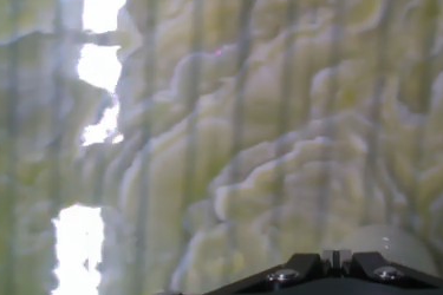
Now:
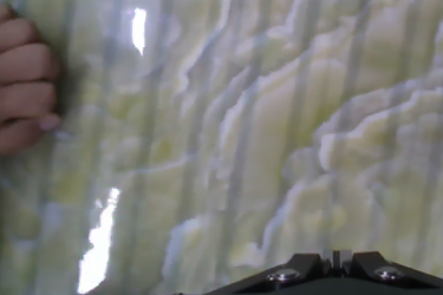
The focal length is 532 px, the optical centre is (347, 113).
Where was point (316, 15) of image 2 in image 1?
[197, 78]
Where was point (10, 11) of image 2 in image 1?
out of view
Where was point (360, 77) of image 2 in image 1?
[245, 132]
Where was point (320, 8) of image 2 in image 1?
[201, 71]
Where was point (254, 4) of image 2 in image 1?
[138, 71]
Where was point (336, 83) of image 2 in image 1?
[222, 139]
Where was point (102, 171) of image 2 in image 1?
[18, 234]
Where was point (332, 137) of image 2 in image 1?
[225, 189]
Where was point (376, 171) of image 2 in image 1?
[268, 217]
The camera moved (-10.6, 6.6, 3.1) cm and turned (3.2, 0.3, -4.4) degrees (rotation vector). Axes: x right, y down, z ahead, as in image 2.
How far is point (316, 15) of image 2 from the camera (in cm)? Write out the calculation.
Same point in image 1: (197, 78)
Lens distortion: small
With the camera's turn undone = (197, 78) rotated by (-3.2, -0.3, 4.4) degrees = (196, 96)
Disparity in x = 196 - 316 = -120 px
Pixels from centre = 196 - 347 = -151 px
Depth = (focal length * move right - pixels from centre * move ahead) / disparity = (532 * (-10.6) - (-151) * 3.1) / (-120) = (-5639.2 - (-468.1)) / (-120) = -5171.1 / (-120) = 43.1 cm
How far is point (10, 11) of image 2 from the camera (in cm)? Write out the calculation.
Same point in image 1: out of view, so can't triangulate
Estimated depth ~ 42.6 cm
